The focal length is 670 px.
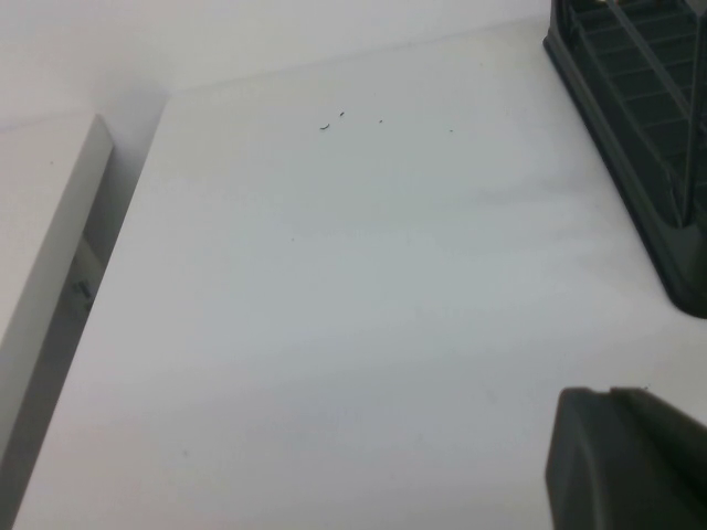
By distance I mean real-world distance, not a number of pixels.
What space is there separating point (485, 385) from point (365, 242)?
0.412ft

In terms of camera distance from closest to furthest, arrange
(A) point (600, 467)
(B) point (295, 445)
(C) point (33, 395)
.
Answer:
(A) point (600, 467)
(B) point (295, 445)
(C) point (33, 395)

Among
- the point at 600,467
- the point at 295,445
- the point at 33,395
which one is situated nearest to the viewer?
the point at 600,467

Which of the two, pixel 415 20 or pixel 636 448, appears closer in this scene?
pixel 636 448

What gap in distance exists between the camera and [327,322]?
0.351 metres

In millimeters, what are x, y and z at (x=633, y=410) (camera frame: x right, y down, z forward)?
(42, 20, 101)

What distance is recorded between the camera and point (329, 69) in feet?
1.871

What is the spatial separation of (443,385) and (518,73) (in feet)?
0.967

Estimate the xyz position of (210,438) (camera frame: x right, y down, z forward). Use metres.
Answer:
(-0.064, 0.074, 0.311)

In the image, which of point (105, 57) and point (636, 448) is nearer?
point (636, 448)

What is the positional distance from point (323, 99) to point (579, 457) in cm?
47.1

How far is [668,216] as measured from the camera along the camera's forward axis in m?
0.329

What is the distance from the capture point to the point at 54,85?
0.585 metres

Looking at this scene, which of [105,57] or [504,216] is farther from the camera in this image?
[105,57]

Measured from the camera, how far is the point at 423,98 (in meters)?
0.504

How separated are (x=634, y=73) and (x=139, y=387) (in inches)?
13.85

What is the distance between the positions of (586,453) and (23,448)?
386 millimetres

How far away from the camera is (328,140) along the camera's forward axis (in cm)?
48.7

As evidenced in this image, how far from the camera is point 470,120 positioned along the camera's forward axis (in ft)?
1.536

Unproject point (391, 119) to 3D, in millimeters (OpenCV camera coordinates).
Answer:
(31, -118, 492)

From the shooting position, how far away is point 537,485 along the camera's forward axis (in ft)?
0.867

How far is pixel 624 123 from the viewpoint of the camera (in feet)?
1.277

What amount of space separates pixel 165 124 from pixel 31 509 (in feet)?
1.129
